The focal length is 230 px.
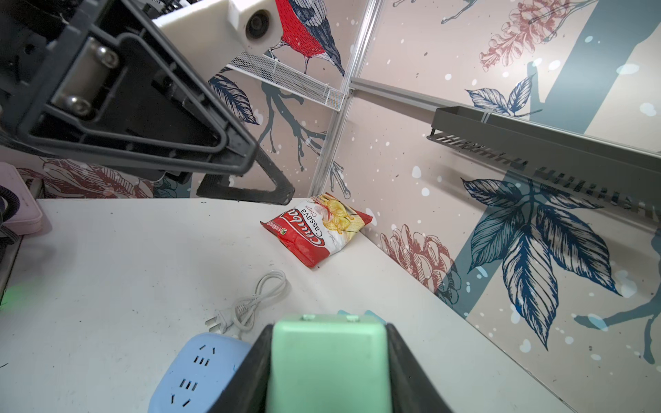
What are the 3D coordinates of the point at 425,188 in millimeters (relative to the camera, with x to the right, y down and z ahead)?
(277, -38, 674)

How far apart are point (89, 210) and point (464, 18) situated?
94.3cm

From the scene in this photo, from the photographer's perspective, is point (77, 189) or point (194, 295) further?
point (77, 189)

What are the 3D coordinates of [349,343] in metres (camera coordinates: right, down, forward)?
(0.007, 0.044, 0.077)

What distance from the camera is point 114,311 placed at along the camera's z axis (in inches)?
12.10

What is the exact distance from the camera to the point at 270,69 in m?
0.622

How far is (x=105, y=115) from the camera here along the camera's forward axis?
97 millimetres

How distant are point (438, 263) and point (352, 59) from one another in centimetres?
67.9

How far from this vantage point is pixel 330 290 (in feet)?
1.582

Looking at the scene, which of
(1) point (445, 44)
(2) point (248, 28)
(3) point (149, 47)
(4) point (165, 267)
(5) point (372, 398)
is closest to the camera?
(5) point (372, 398)

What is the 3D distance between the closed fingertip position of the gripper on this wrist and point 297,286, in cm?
38.7

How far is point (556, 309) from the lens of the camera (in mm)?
479

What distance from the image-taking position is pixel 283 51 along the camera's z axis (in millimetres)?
661

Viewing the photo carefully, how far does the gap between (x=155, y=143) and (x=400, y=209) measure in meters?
0.697

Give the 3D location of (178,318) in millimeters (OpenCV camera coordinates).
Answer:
(-214, 154, 327)

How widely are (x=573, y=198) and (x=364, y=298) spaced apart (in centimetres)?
46.1

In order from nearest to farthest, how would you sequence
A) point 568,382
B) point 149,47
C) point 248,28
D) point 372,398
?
1. point 372,398
2. point 149,47
3. point 248,28
4. point 568,382

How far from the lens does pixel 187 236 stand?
47.6cm

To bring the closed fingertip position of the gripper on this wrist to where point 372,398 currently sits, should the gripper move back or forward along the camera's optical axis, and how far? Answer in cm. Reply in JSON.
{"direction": "back", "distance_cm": 2.1}

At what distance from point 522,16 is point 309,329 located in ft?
2.472

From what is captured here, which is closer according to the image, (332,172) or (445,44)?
(445,44)

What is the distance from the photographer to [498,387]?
414mm

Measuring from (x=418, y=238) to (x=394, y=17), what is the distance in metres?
0.647

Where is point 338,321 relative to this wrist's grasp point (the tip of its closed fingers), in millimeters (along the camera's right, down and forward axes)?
(4, -11, -12)

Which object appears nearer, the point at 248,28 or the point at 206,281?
the point at 248,28

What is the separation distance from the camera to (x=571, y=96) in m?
0.464

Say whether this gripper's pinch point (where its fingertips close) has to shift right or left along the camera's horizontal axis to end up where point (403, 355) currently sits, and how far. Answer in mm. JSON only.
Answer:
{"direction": "right", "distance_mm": 25}
